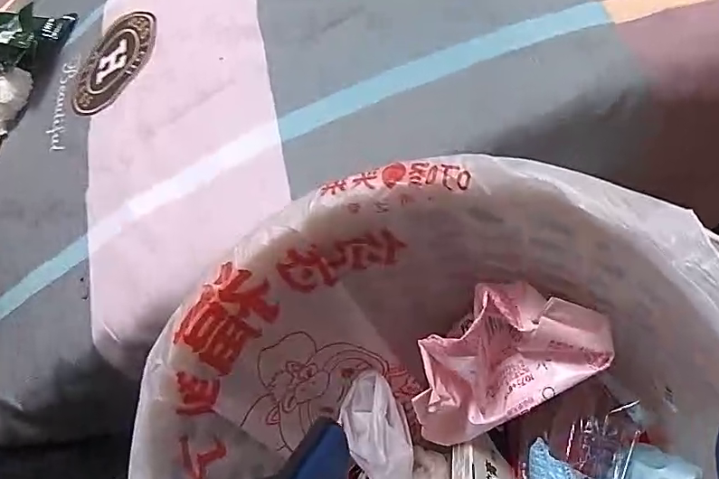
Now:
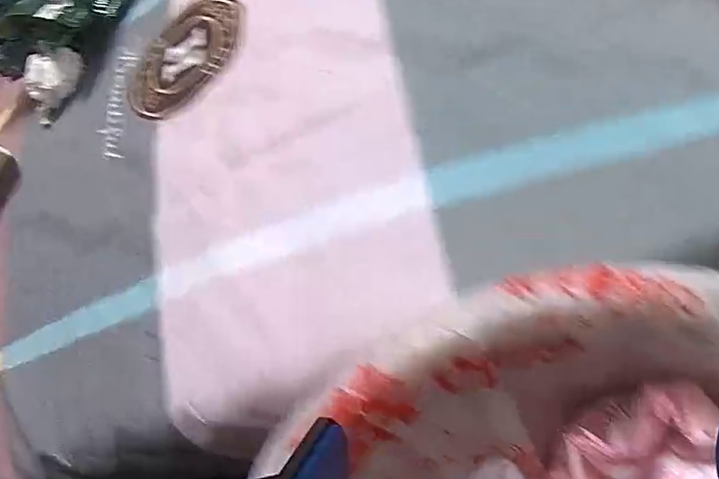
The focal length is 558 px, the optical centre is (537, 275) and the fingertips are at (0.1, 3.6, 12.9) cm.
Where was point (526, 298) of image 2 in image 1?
[338, 194]
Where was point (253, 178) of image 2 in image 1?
[159, 144]
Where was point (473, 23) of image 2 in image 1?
[325, 2]
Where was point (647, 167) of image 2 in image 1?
[447, 88]
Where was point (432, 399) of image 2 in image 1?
[281, 294]
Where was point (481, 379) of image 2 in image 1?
[318, 274]
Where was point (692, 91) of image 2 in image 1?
[492, 26]
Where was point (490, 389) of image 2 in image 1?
[331, 287]
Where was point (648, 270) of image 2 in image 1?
[432, 159]
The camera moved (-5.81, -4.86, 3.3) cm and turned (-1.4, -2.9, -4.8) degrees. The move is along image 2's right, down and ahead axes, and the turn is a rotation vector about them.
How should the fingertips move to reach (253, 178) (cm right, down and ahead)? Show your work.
In image 1: (159, 144)
Lens distortion: too large to triangulate
Depth ≈ 20.8 cm
Right of the camera ≈ -11.8 cm
Down from the camera ≈ -4.1 cm
Offset = (right, down, depth) - fingertips = (-11.8, -4.1, 20.8) - (0.1, 3.6, 12.9) = (-11.9, -7.7, 7.9) cm
Between the fingers? no
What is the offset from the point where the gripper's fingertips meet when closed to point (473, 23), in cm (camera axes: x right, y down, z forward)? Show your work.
In image 1: (325, 2)
Lens distortion: too large to triangulate
Depth ≈ 21.4 cm
Right of the camera ≈ -2.7 cm
Down from the camera ≈ -10.5 cm
Offset = (right, down, depth) - fingertips = (-2.7, -10.5, 21.4) - (0.1, 3.6, 12.9) = (-2.8, -14.1, 8.5) cm
Between the fingers? no
